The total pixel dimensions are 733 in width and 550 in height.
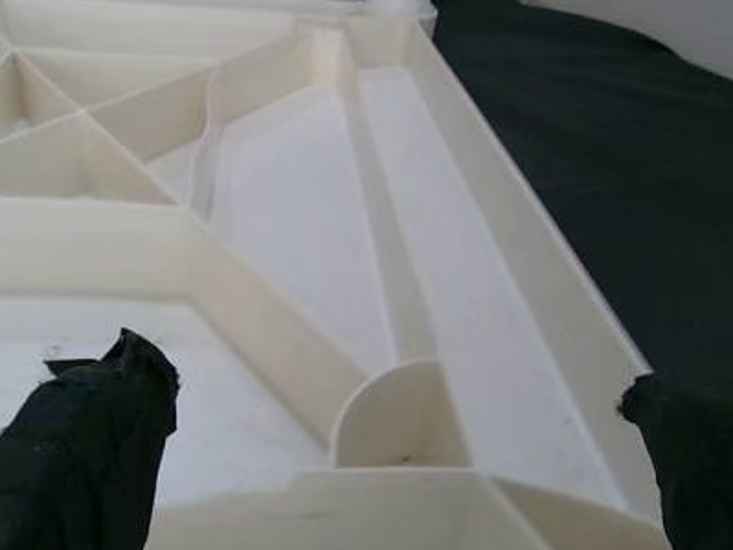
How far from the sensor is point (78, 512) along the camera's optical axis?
2.71 inches

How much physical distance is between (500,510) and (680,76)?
567 millimetres

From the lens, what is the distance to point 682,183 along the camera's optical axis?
42.1 centimetres

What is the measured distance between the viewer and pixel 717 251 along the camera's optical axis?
344 mm

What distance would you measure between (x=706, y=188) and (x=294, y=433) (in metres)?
0.32

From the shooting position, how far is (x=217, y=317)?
8.61 inches

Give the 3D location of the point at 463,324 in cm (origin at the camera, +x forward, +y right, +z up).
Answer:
(22.9, 3.0, -1.5)

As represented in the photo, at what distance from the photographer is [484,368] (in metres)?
0.21

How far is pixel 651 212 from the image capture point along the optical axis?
1.237ft

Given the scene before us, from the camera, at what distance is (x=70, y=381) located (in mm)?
84

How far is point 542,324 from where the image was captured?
0.756ft

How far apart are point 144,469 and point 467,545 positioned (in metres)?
0.08

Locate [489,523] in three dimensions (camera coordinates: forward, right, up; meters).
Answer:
(0.147, 0.024, -0.049)

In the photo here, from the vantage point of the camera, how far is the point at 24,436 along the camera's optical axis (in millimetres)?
71

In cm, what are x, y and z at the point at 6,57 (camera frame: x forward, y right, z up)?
(34.4, -16.4, 9.9)
